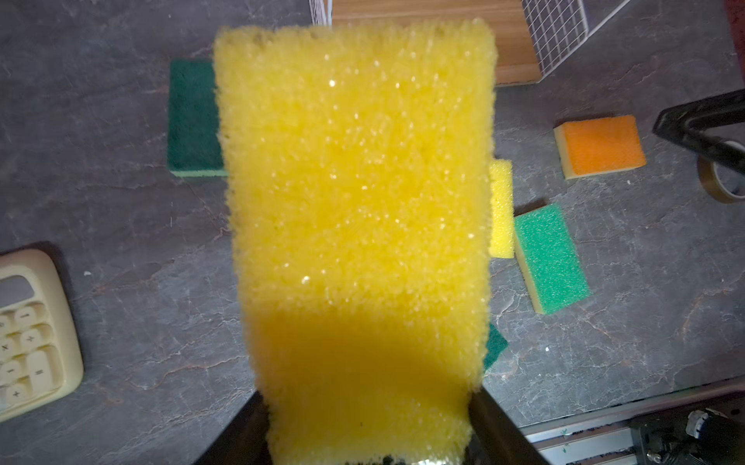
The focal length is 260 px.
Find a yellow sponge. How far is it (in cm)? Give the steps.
Position in the image: (500, 168)
Edges: (501, 159), (501, 257)
Span in pixels = 257 - 159 = 98 px
Real span ≈ 11.4 cm
Distance = focal length · real span / span in pixels = 260 · 11.4 / 98 = 30.2 cm
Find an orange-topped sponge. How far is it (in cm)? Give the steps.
Position in the image: (598, 144)
Edges: (595, 119), (604, 173)
Span in pixels = √((604 - 595)² + (173 - 119)²) = 55 px
Real span ≈ 7.1 cm
Distance = focal length · real span / span in pixels = 260 · 7.1 / 55 = 33.6 cm
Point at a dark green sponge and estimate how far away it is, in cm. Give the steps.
Position in the image: (195, 155)
Edges: (195, 60), (197, 176)
Span in pixels = √((197 - 195)² + (176 - 60)²) = 116 px
Real span ≈ 11.9 cm
Distance = focal length · real span / span in pixels = 260 · 11.9 / 116 = 26.7 cm
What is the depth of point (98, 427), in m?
0.248
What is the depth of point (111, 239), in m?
0.269
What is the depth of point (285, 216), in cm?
6.0
